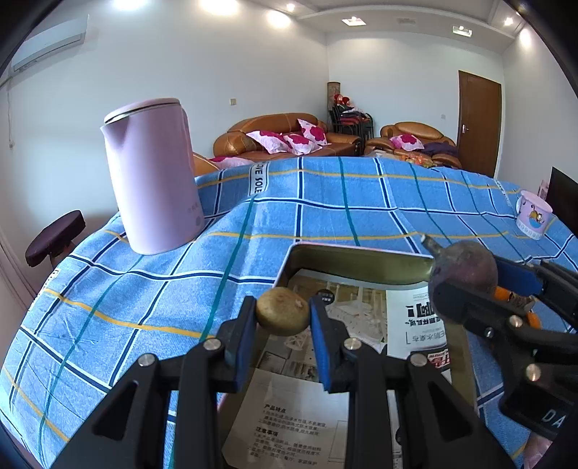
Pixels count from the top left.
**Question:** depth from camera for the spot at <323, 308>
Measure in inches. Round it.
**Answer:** 4 inches.

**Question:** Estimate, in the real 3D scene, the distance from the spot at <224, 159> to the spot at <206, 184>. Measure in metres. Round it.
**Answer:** 1.10 metres.

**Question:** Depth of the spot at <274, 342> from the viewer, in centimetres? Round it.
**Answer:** 17 centimetres.

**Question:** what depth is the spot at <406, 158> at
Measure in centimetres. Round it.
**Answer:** 174 centimetres.

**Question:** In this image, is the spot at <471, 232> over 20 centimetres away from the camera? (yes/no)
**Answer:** Yes.

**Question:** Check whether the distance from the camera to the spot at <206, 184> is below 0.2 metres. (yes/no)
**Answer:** No.

